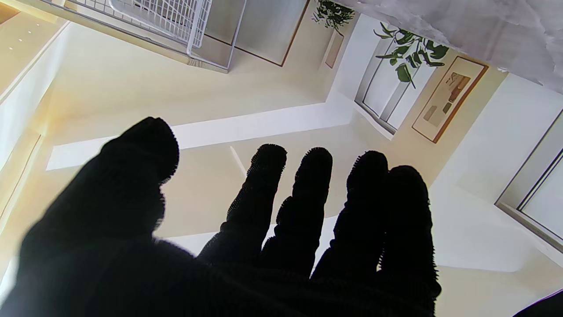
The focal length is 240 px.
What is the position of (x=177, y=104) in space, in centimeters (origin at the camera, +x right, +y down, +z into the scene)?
(-20.3, -12.4, 50.2)

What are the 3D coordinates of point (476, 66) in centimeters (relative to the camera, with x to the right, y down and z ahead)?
(39.1, -18.7, 45.9)

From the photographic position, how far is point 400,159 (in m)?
0.53

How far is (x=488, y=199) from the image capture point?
0.47 meters

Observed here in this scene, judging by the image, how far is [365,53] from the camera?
1.605 ft

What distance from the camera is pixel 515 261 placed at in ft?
1.42

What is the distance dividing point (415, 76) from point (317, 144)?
24.4 cm

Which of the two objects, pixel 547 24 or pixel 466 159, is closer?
pixel 547 24

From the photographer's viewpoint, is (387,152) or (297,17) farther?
(387,152)

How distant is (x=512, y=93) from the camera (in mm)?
453

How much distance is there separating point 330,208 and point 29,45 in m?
0.75

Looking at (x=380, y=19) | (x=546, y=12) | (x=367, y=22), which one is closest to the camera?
(x=546, y=12)

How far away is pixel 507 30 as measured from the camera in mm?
304

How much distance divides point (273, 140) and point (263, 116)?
52 millimetres

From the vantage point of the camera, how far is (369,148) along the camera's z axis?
0.52 m

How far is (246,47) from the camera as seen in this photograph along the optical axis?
0.47 meters

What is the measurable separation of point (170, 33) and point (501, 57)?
58.4 centimetres

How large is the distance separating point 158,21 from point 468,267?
771 millimetres

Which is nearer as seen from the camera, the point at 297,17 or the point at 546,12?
the point at 546,12

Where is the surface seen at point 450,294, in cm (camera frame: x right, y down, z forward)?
(35.5, 26.4, 47.8)

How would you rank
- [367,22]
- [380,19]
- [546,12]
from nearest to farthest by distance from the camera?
1. [546,12]
2. [380,19]
3. [367,22]

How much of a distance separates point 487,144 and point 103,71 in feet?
2.63

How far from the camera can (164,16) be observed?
461 millimetres
